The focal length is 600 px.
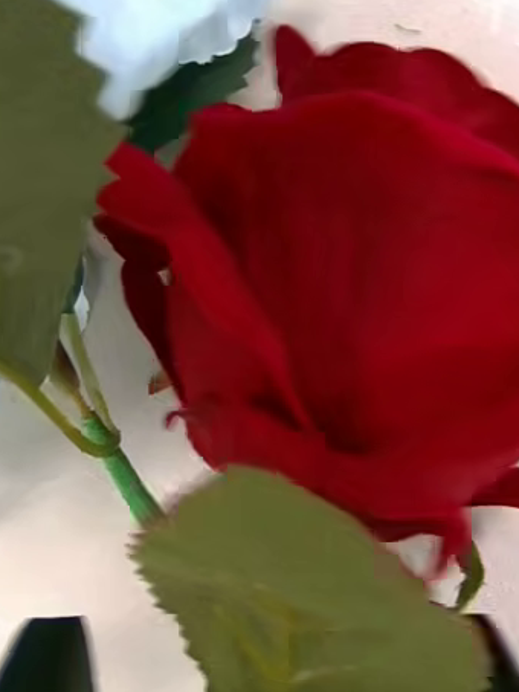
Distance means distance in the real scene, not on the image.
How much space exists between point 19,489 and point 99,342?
0.043 meters

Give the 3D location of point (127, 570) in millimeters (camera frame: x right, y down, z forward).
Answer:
(-32, 54, 143)

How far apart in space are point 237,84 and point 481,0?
0.051 metres

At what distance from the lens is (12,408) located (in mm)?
145

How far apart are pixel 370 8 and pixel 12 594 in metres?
0.159

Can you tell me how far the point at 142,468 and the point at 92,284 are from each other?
44mm

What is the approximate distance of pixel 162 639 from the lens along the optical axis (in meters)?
0.144

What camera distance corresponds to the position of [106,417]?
138 millimetres

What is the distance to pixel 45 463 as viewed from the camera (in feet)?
0.474

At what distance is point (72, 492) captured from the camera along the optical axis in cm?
14.4

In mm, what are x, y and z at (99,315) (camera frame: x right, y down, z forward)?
(-37, -7, 139)

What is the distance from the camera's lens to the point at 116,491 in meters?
0.142

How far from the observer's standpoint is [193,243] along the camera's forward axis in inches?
3.49

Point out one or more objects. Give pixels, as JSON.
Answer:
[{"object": "red flower", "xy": [391, 304]}]

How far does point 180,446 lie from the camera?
13.8cm
